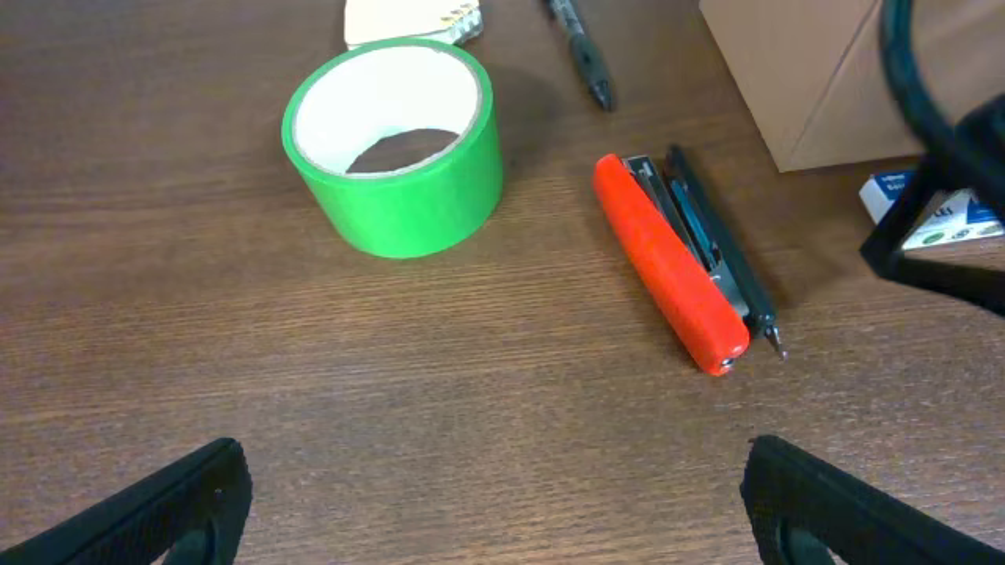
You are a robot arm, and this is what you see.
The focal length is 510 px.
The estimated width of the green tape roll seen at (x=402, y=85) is 80 mm.
